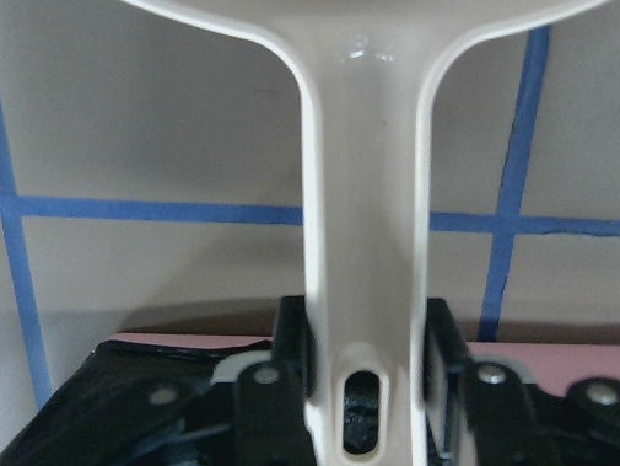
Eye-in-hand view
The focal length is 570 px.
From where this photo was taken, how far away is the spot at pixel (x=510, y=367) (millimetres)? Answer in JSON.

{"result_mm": 112}

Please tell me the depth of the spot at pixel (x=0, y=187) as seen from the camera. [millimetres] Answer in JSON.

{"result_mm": 259}

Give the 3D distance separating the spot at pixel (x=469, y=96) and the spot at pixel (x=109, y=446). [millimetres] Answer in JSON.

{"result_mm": 201}

